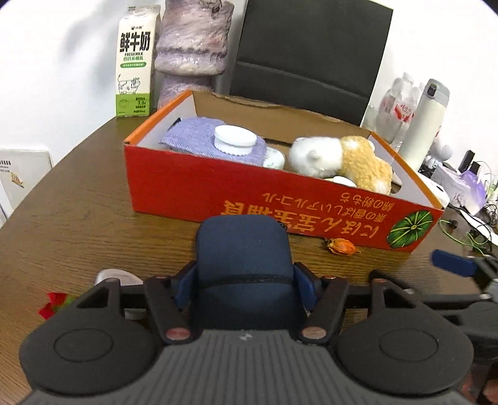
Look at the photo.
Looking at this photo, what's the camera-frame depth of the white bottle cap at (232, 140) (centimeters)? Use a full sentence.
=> Looking through the camera, the white bottle cap at (232, 140) is about 20.8 centimeters away.
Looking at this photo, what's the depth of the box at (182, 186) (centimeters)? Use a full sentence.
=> Looking through the camera, the box at (182, 186) is about 18.2 centimeters away.
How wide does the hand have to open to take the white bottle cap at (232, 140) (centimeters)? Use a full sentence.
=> Edge to edge, the white bottle cap at (232, 140) spans 3.9 centimeters.
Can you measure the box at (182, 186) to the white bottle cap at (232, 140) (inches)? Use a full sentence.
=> Taking depth into account, the box at (182, 186) and the white bottle cap at (232, 140) are 2.6 inches apart.
